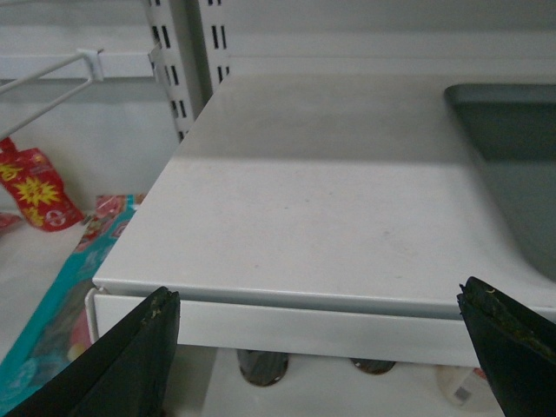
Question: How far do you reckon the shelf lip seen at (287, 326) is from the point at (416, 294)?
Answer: 7.5 centimeters

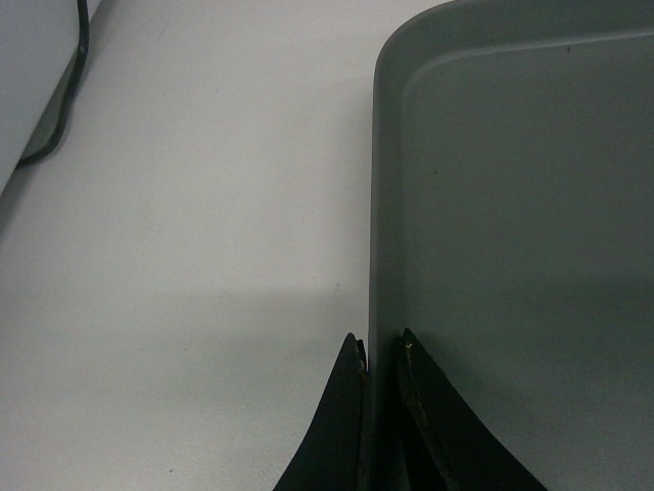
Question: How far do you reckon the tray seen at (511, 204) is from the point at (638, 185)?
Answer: 3.5 centimeters

